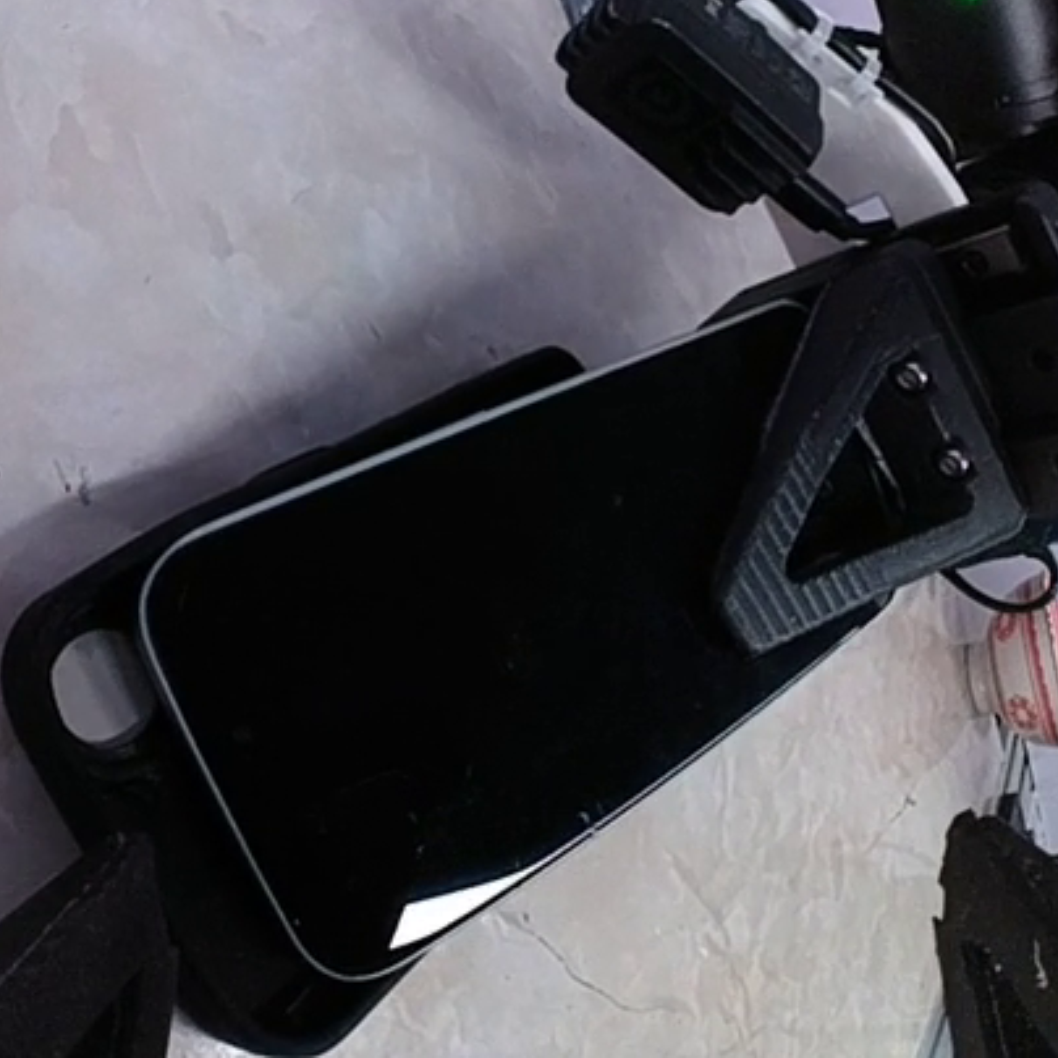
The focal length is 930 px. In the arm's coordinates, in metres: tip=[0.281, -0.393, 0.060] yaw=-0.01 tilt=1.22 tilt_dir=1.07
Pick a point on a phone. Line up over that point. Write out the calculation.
Phone: at (428, 663)
Where the gripper would land: (328, 890)
Offset right in the image ≈ 0.008 m
Offset up in the image ≈ 0.033 m
Image right, in the arm's axes = (cos(yaw), sin(yaw)) = (cos(-0.01), sin(-0.01)) = (1.000, -0.010)
Image up, in the arm's axes = (-sin(yaw), cos(yaw)) = (0.010, 1.000)
Move = offset right · image right + offset up · image up = 0.008 · (1.000, -0.010) + 0.033 · (0.010, 1.000) = (0.008, 0.033) m
Goal = tip + move = (0.281, -0.393) + (0.008, 0.033) = (0.289, -0.360) m
Length of the move = √(0.008² + 0.033²) = 0.034 m
Lined up to begin with (within 0.02 m)? 0.034 ≥ 0.02, so no
